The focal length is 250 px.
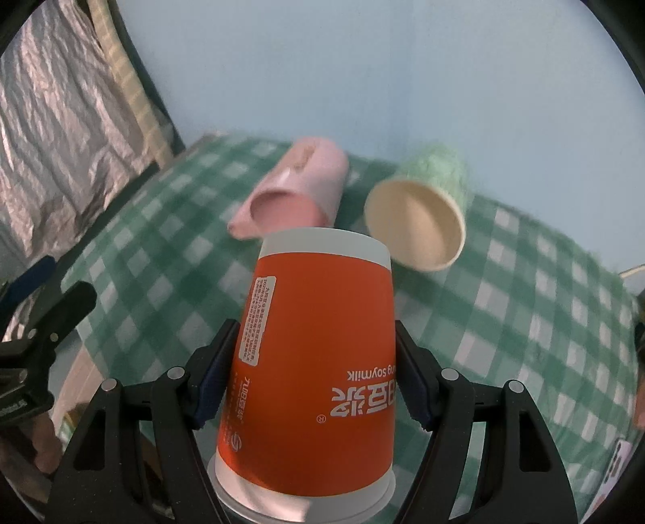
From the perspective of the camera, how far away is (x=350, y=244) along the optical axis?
94mm

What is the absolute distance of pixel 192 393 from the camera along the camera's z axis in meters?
0.069

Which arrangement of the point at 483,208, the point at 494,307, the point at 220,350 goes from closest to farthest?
1. the point at 220,350
2. the point at 494,307
3. the point at 483,208

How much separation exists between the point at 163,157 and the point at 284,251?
52.3 centimetres

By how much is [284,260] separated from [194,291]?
0.550ft

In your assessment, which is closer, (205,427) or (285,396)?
(285,396)

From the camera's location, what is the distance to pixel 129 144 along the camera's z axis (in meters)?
0.405

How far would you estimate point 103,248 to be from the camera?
0.907ft

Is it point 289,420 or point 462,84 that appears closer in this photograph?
point 289,420

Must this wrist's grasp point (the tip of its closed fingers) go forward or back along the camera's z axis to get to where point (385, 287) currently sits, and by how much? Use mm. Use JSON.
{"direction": "back", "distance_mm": 30}

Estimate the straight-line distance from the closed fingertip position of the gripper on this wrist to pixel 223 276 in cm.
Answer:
13.3

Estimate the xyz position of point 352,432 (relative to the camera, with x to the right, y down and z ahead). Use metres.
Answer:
(0.014, 0.058, 0.070)

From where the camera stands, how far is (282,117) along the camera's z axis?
32.4 cm

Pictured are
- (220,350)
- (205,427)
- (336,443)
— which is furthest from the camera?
(205,427)

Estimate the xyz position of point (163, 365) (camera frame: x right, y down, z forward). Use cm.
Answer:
(-13.5, 9.1, 18.2)

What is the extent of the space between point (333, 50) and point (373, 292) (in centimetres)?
27.9

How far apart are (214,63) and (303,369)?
43.6 centimetres

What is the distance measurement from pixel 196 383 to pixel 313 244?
6.6 cm

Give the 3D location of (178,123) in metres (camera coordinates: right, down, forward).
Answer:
(-0.309, -0.324, 0.445)

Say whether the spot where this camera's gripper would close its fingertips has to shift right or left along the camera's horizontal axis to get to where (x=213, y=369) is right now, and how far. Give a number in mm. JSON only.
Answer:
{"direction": "left", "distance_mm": 38}

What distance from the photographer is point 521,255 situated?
0.207 meters

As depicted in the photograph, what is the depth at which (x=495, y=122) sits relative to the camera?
17.9cm

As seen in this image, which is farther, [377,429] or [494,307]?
[494,307]

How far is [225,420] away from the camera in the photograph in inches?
3.23

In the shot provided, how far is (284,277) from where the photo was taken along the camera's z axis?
3.57 inches

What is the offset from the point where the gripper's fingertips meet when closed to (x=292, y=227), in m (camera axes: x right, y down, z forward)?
(-0.021, -0.072, 0.108)

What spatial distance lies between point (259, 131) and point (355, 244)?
36.2 centimetres
